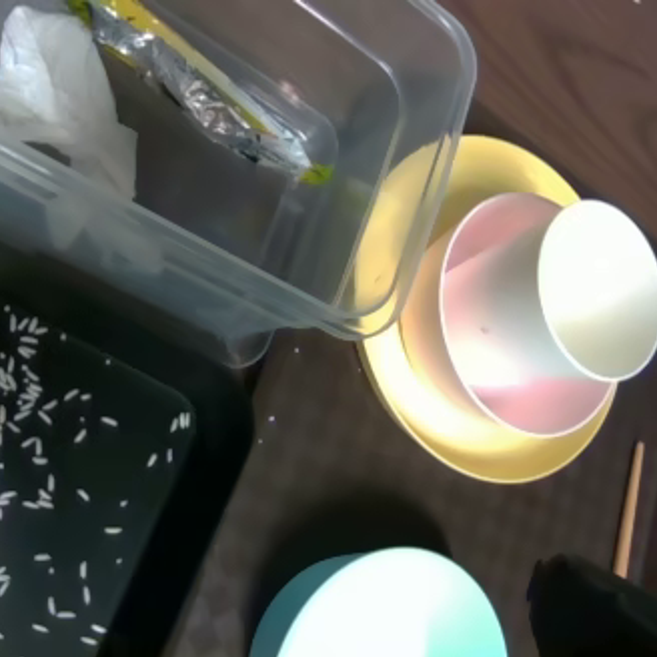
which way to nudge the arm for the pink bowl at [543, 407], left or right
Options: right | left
right

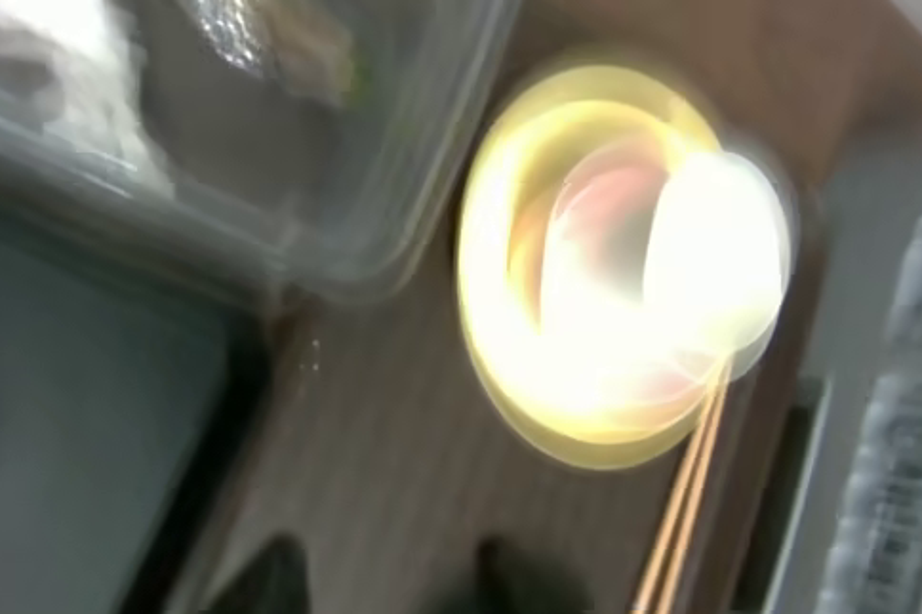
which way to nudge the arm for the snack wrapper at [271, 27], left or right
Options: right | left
left

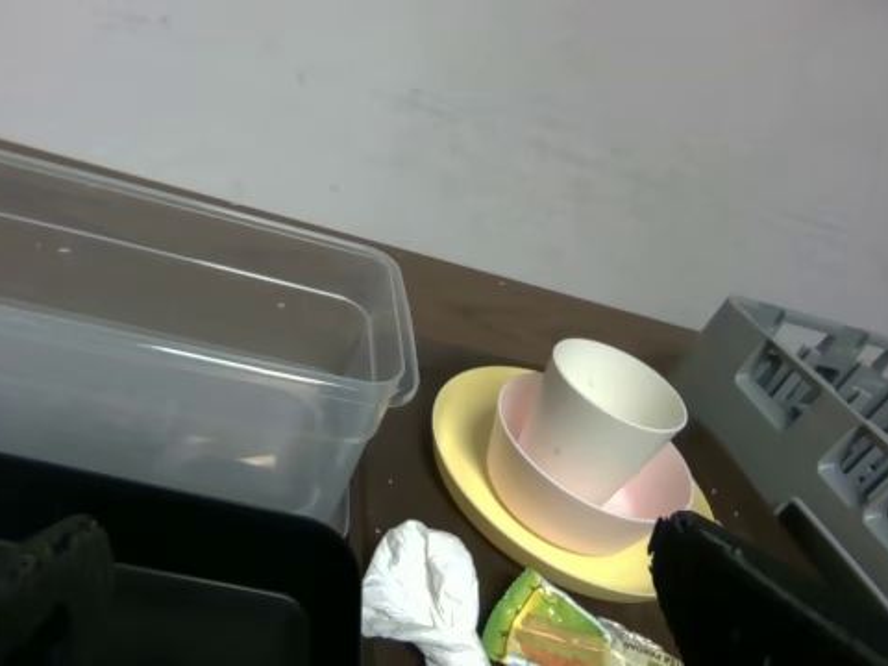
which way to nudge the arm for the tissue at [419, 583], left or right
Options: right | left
right

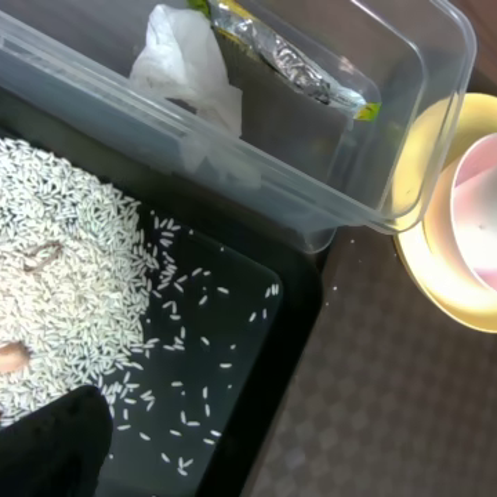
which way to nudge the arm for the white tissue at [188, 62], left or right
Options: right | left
left

